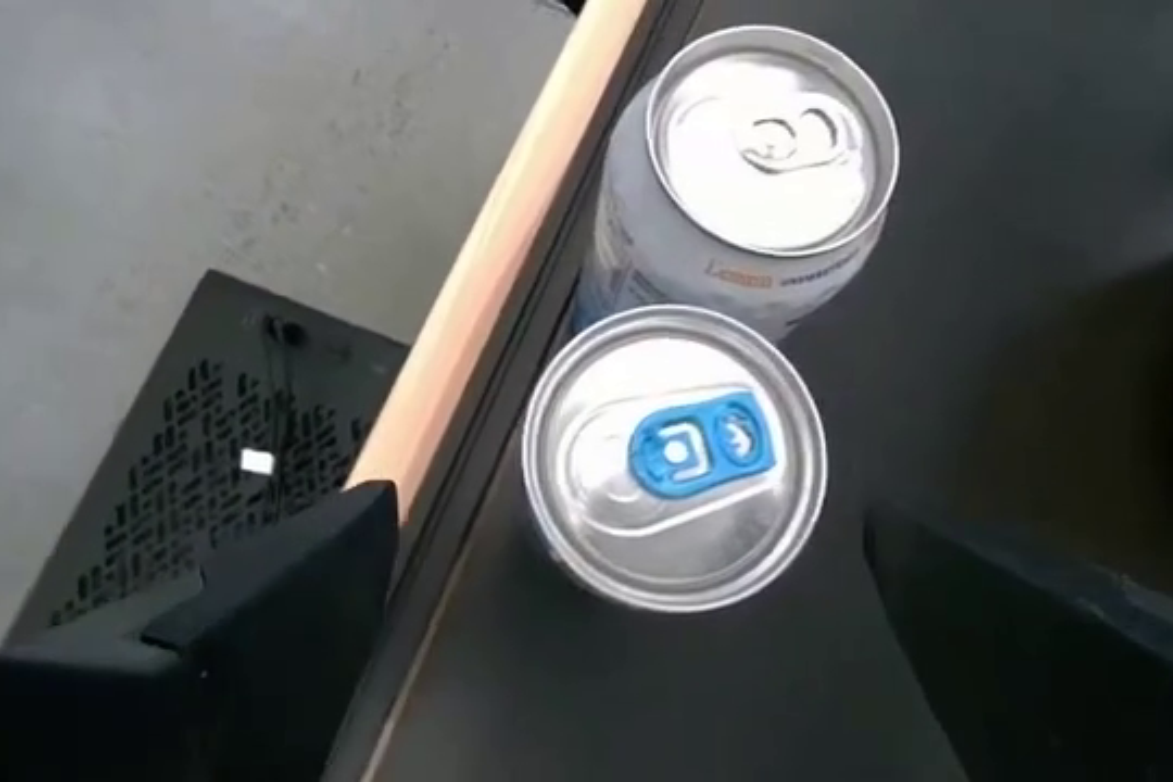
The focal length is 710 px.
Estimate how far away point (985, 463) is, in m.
0.26
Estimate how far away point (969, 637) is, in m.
0.08
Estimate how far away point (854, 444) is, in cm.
25.8
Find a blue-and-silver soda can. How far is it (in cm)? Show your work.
Pixel: (674, 442)
Endpoints: (674, 305), (674, 611)
Size in pixels = 611 − 305 = 306 px
Real size ≈ 5.1 cm
Distance from the camera = focal length × real size ÷ size in pixels = 710 × 5.1 ÷ 306 = 11.8 cm
